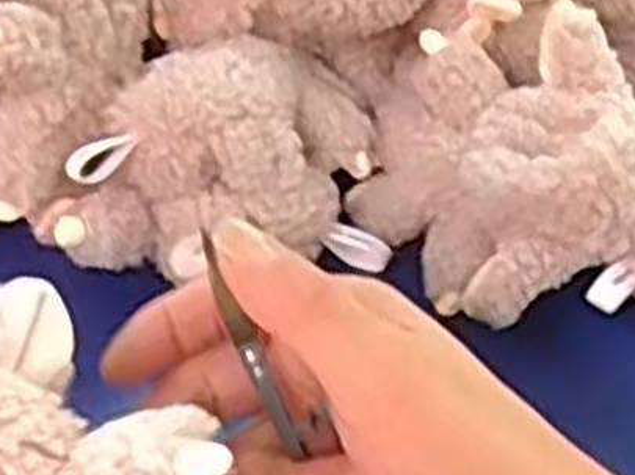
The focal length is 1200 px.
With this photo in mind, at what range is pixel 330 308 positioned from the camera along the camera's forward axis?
0.31m

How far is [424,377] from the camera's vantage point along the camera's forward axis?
1.017ft

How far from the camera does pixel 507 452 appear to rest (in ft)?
1.03

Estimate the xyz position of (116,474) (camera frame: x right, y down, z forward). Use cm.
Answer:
(-4.8, 5.6, 28.2)

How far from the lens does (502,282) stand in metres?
0.46

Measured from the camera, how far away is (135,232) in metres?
0.49

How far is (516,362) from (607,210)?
0.07m

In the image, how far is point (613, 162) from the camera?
0.45 m

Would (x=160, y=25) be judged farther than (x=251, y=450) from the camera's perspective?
Yes

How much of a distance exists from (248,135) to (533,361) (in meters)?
0.14

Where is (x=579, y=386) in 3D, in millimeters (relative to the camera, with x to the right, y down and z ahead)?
(103, 59, 476)

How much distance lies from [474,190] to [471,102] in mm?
40

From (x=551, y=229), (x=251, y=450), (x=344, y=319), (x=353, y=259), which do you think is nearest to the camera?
(x=344, y=319)

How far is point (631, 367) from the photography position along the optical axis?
1.569ft

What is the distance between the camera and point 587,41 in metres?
0.48

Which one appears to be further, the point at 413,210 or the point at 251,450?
the point at 413,210

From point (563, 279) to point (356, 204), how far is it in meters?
0.10

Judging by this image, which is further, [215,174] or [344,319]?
[215,174]

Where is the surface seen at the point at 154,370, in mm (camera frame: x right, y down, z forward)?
(-49, 40, 356)

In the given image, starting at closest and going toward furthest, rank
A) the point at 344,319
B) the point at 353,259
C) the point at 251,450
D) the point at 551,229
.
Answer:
the point at 344,319, the point at 251,450, the point at 551,229, the point at 353,259

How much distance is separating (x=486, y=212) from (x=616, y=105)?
65 millimetres

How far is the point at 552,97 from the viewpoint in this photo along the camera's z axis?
48.4 cm

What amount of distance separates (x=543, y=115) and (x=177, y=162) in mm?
147
